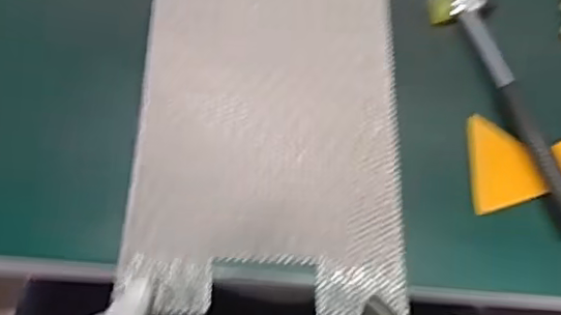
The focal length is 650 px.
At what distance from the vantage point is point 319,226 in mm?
488

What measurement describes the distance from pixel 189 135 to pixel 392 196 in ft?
0.533

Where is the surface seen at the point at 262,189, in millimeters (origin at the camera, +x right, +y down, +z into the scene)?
(-14, 24, 500)

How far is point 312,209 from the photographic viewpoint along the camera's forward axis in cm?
49.4

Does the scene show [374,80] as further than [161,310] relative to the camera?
Yes

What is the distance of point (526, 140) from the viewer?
0.524m

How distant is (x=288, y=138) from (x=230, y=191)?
6.6cm

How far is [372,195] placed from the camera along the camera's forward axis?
1.631 ft

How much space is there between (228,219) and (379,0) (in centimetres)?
24.0

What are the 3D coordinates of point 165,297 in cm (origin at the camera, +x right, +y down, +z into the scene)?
(-7.9, 9.6, 44.7)

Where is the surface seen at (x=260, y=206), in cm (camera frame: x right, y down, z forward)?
(-1.5, 3.7, 49.3)

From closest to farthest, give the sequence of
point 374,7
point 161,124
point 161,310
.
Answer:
1. point 161,310
2. point 161,124
3. point 374,7

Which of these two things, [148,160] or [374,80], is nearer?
[148,160]

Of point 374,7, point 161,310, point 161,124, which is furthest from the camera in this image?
point 374,7

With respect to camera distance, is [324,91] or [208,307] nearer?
[208,307]

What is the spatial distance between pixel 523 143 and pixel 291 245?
0.672ft

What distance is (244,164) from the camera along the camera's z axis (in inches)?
19.97

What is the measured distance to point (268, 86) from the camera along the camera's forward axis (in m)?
0.542

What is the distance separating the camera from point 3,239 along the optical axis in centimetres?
92.5

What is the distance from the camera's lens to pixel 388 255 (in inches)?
18.56

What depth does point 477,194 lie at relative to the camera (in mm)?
508

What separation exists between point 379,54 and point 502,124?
4.57 inches
